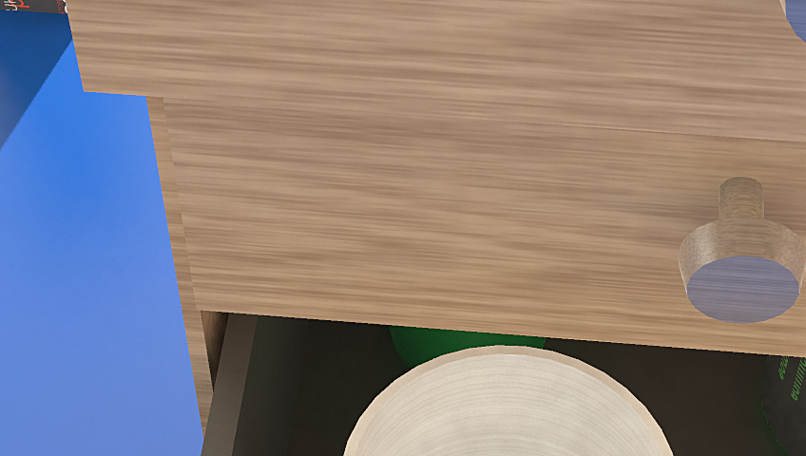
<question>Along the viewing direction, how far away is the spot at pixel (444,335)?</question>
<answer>58.5 cm</answer>
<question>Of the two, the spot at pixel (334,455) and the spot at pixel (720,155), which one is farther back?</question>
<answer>The spot at pixel (334,455)</answer>
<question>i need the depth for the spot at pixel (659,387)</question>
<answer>61.6 cm</answer>
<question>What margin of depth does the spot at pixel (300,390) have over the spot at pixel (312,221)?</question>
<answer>17.4 cm</answer>
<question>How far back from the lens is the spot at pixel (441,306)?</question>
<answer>46.2 cm</answer>
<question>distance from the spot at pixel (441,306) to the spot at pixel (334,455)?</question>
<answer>15.1 cm</answer>
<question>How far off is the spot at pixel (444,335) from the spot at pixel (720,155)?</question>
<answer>19.2 cm</answer>
